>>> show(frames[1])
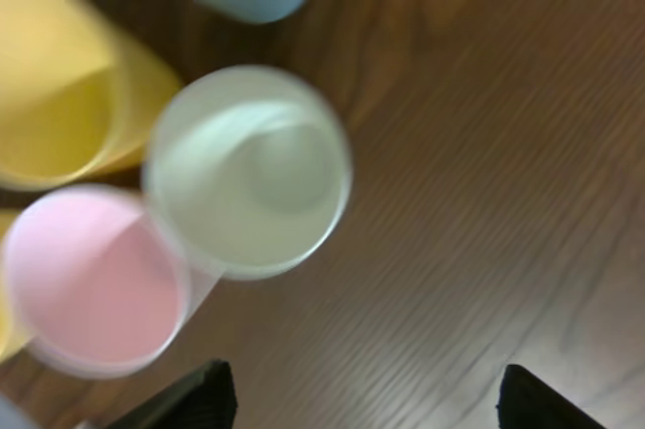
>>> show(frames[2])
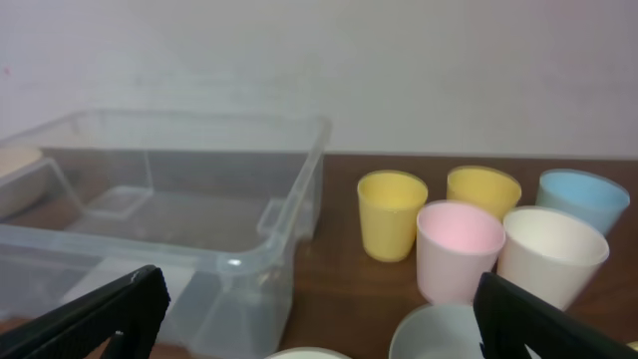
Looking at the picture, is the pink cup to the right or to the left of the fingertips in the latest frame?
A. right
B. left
A

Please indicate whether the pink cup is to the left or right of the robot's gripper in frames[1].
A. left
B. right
A

